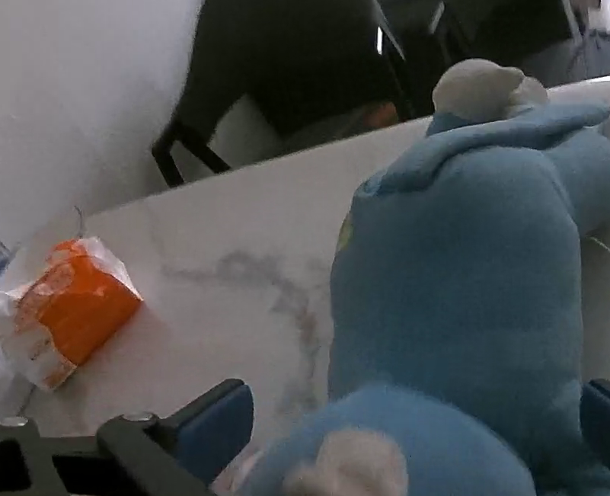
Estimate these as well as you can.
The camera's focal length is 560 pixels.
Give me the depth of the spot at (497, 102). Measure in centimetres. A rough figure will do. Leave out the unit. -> 32
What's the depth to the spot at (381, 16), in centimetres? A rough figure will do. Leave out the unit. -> 98
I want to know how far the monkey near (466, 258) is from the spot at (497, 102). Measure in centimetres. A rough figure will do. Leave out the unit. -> 16
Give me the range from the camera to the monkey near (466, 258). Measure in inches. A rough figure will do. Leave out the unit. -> 8
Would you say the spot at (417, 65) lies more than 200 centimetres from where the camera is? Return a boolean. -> False
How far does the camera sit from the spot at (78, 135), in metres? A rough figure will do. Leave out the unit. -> 1.05
